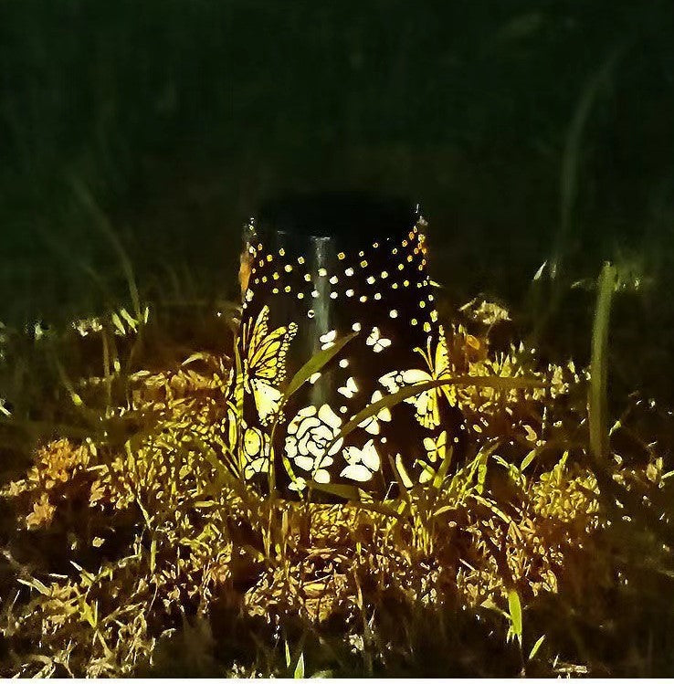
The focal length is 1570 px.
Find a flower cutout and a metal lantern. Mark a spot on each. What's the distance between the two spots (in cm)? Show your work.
Flower cutout: pixel (314, 440), depth: about 92.4 cm
Metal lantern: pixel (315, 317), depth: about 91.8 cm
Gap in the image plane: about 7.3 cm
Depth gap = 92.4 - 91.8 = 0.6 cm
Total distance = sqrt(gap in the image plane^2 + depth gap^2) = sqrt(7.3^2 + 0.6^2) = 7.3 cm
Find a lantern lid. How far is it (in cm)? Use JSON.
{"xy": [335, 217], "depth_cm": 91.5}
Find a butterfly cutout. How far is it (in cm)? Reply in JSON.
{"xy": [265, 363], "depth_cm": 92.9}
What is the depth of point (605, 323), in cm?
95.1
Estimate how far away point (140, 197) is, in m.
0.95
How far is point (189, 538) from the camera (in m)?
0.95
